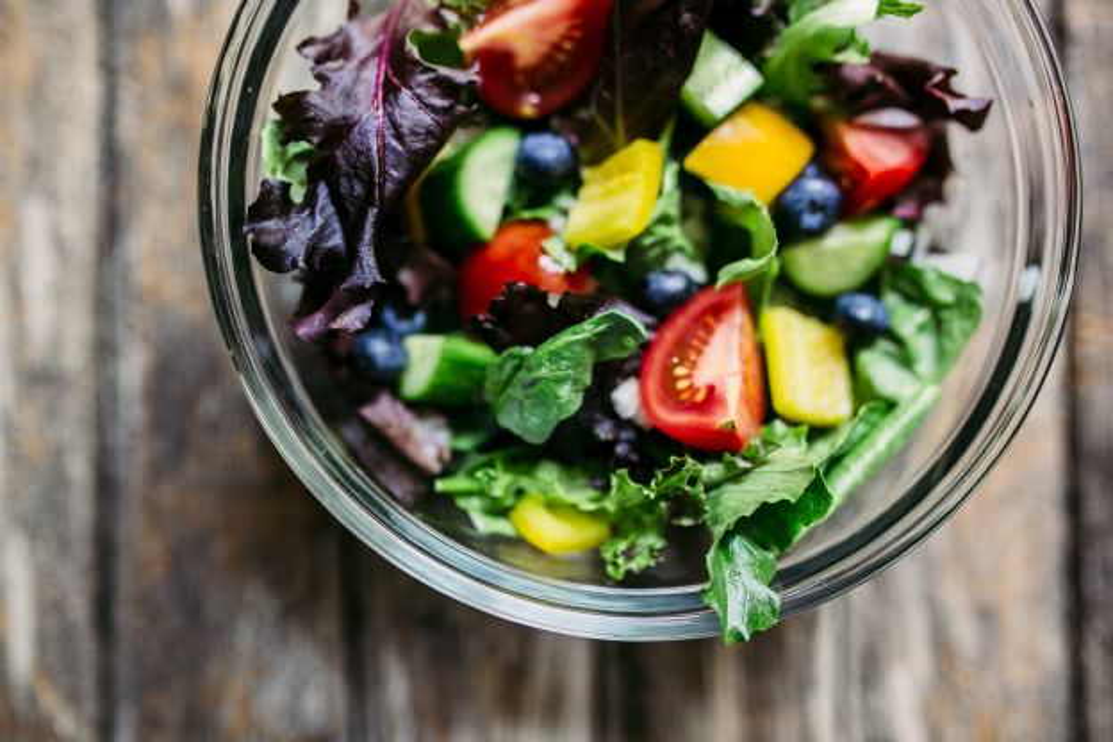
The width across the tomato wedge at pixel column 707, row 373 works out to 3 centimetres.
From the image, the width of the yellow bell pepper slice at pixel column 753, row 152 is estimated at 2 centimetres.
